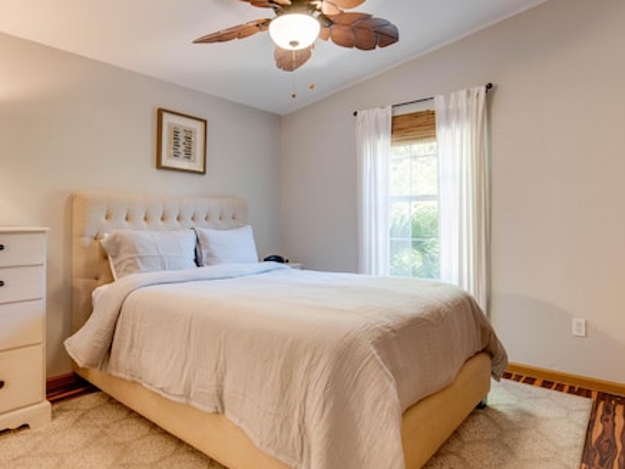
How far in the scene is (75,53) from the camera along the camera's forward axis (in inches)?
103

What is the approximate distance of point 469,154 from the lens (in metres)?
3.27

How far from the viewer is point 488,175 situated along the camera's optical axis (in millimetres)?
3246

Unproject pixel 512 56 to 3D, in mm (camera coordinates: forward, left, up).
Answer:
(3154, -1443, 1315)

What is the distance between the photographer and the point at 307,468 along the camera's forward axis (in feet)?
4.47

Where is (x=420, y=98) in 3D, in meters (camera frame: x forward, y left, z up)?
(3.54, -0.89, 1.16)

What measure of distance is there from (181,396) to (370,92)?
3085mm

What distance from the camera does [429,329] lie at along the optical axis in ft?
6.11

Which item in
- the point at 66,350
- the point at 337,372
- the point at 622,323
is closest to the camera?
the point at 337,372

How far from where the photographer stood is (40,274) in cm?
205

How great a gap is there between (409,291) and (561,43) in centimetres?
216

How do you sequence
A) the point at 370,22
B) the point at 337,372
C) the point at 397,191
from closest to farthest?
the point at 337,372, the point at 370,22, the point at 397,191

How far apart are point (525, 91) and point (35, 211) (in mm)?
3479

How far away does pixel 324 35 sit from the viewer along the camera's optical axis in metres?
2.15

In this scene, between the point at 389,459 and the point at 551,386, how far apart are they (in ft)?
7.13

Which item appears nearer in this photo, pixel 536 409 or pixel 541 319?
pixel 536 409

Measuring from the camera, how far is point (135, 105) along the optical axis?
299 centimetres

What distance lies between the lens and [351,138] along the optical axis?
3943 mm

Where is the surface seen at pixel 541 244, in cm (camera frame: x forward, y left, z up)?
(310, -158, -6)

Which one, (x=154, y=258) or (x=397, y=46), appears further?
(x=397, y=46)

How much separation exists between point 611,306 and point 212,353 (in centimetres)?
260

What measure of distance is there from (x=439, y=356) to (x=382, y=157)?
2173 mm
